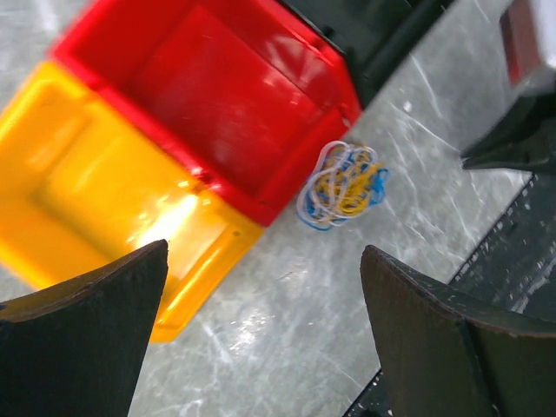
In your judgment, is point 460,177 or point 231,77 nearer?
point 231,77

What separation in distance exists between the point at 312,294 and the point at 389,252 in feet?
0.266

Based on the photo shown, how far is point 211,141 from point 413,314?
237mm

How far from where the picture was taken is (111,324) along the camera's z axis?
0.100m

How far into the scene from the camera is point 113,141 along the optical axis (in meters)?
0.285

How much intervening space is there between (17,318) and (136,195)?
0.235 m

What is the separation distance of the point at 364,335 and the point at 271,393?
0.102 meters

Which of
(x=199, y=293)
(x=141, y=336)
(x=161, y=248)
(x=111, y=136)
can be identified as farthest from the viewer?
(x=111, y=136)

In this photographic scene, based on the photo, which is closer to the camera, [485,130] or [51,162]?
[51,162]

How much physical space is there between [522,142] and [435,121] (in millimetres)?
98

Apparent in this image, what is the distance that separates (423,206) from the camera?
311 mm

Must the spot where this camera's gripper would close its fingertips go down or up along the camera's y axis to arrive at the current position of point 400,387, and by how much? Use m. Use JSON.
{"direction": "down", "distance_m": 0.035}

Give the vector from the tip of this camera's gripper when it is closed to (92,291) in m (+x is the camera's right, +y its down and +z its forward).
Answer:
(-0.044, 0.004, -0.059)

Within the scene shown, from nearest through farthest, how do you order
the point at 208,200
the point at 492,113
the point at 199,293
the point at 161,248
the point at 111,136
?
1. the point at 161,248
2. the point at 208,200
3. the point at 199,293
4. the point at 111,136
5. the point at 492,113

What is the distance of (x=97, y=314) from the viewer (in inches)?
3.62

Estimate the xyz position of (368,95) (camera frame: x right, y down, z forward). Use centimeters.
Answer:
(7.1, -8.9, 26.3)

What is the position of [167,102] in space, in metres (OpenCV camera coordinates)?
(-0.093, -0.092, 0.286)

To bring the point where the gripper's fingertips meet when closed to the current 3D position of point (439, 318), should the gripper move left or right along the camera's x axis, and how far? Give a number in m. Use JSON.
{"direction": "right", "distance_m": 0.043}

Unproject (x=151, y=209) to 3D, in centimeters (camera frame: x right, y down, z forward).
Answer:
(-10.8, -0.1, 29.2)

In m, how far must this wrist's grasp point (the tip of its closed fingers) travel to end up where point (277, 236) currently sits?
0.155

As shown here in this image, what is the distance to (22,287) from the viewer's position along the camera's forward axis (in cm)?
29.1

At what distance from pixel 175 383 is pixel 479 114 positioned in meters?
0.370

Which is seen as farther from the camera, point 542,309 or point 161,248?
point 542,309

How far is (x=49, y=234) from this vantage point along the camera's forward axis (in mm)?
259

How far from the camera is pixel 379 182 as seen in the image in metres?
0.292

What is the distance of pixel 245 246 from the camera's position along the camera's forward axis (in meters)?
0.266

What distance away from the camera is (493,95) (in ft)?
1.011
